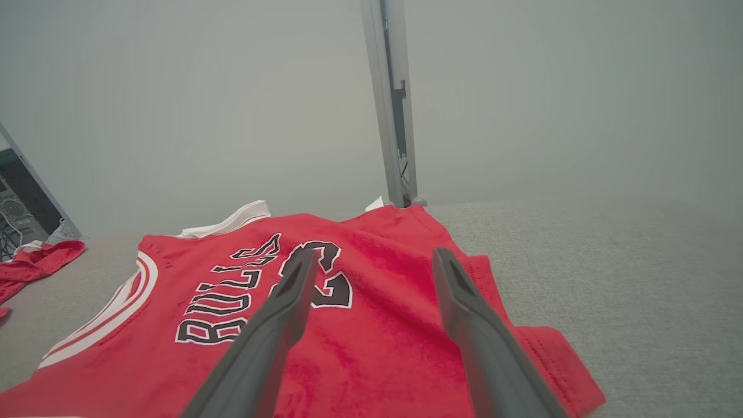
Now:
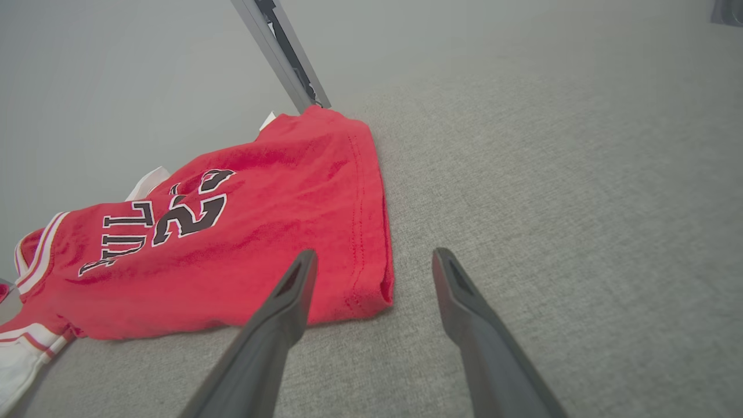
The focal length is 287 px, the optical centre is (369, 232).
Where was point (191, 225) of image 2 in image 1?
hidden
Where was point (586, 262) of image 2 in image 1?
out of view
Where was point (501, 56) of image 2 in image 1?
[616, 242]
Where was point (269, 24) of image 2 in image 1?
[393, 109]
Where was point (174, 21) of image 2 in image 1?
[318, 81]
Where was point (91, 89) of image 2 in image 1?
[227, 106]
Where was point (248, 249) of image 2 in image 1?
[349, 356]
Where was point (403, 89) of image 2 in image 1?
[512, 232]
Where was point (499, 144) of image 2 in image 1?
[614, 358]
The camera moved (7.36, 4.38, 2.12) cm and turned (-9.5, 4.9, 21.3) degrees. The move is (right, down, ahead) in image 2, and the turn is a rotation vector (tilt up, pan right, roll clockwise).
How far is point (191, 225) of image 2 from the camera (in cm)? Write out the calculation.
In image 1: hidden, so can't triangulate
Depth by eye ≈ 23.6 cm
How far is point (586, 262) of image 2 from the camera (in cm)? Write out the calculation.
In image 1: out of view, so can't triangulate
Depth by eye ≈ 11.3 cm
